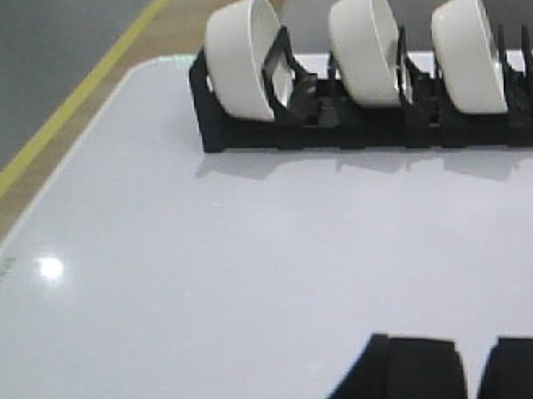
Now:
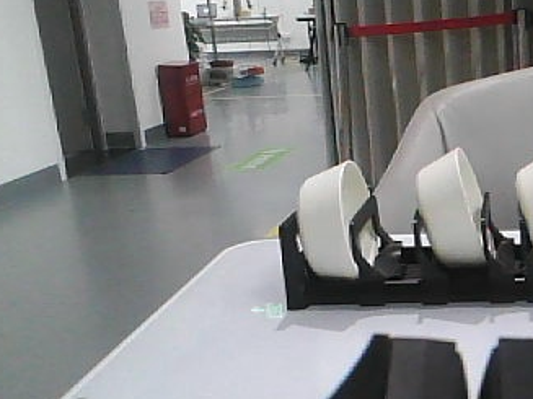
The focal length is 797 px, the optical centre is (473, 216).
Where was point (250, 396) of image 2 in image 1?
[176, 256]
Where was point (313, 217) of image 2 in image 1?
[223, 60]
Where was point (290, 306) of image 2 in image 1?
[207, 149]
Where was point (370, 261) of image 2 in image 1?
[285, 101]
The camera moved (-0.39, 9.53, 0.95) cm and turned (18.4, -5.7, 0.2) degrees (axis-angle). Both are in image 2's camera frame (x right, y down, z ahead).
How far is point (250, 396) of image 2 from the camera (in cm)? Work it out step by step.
Match in image 1: (176, 256)
Lens distortion: small
With the camera's turn undone = (176, 256) rotated by (-18.4, 5.7, -0.2) degrees = (247, 522)
Parallax in y = 522 - 396 = 126 px
Pixels from centre = 522 - 216 = 306 px
Depth = (focal length * move down - pixels from centre * move ahead) / parallax = (797 * 9.53 - 306 * 0.95) / 126 = (7595.41 - 290.7) / 126 = 7304.71 / 126 = 58.0 cm
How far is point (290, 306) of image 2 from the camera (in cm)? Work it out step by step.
Match in image 1: (207, 149)
Lens distortion: small
With the camera's turn undone = (207, 149) rotated by (-18.4, 5.7, -0.2) degrees = (288, 408)
Parallax in y = 408 - 306 = 102 px
Pixels from centre = 408 - 216 = 192 px
Depth = (focal length * move down - pixels from centre * move ahead) / parallax = (797 * 9.53 - 192 * 0.95) / 102 = (7595.41 - 182.4) / 102 = 7413.01 / 102 = 72.7 cm
